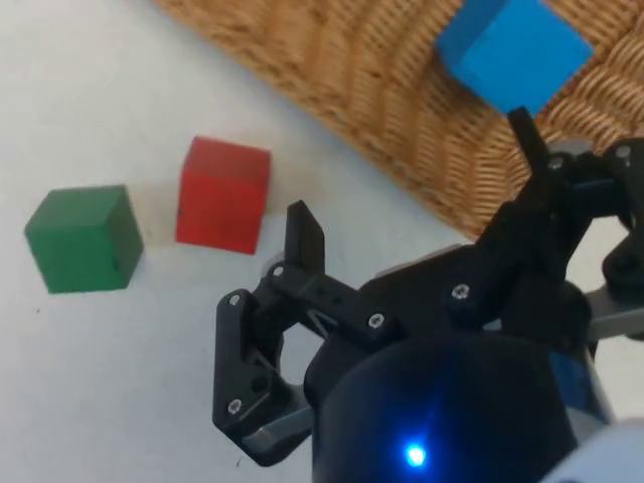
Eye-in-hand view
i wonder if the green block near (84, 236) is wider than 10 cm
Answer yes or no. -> no
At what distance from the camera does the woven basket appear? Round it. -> roughly 34 cm
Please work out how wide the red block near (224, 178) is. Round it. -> roughly 5 cm
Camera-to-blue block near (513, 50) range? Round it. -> roughly 29 cm
